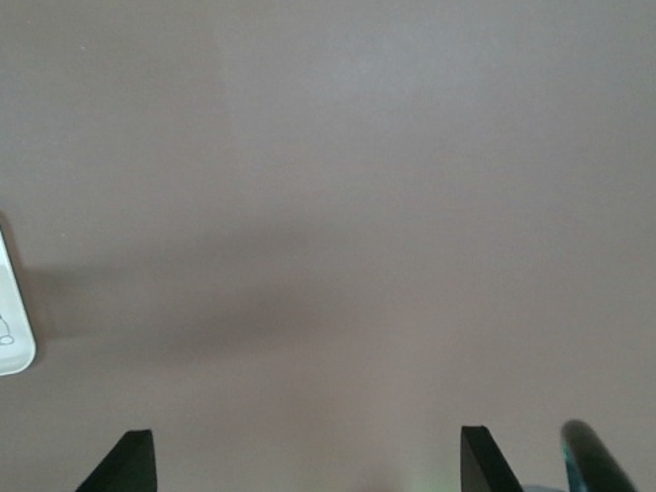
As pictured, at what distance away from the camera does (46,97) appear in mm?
611

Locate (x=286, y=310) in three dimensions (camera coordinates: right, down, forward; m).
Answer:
(-0.053, 0.083, 0.669)

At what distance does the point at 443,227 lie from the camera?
2.134 ft

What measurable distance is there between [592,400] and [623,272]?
0.184 metres

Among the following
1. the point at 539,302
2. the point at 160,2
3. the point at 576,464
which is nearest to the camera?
the point at 576,464

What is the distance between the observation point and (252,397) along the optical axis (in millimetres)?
694

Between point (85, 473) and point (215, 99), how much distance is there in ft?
1.749

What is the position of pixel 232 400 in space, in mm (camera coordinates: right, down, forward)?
(-127, 206, 694)

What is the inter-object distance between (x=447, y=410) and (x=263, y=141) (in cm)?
43.2

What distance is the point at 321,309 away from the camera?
2.197ft

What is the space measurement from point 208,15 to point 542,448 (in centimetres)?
71.3

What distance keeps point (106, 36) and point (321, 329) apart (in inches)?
17.03

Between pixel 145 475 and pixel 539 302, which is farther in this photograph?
pixel 539 302

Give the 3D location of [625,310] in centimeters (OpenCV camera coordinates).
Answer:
(39.7, 8.6, 67.6)

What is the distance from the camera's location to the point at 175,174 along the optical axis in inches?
24.89

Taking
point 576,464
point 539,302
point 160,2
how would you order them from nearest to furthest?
point 576,464 → point 160,2 → point 539,302

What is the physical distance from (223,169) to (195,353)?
24.1 centimetres

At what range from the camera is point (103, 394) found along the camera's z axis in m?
0.690

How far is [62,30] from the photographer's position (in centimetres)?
59.7

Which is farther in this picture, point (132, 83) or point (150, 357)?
point (150, 357)

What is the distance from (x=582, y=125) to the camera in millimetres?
626

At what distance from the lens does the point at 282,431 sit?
27.75 inches

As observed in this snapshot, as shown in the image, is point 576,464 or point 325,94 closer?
point 576,464
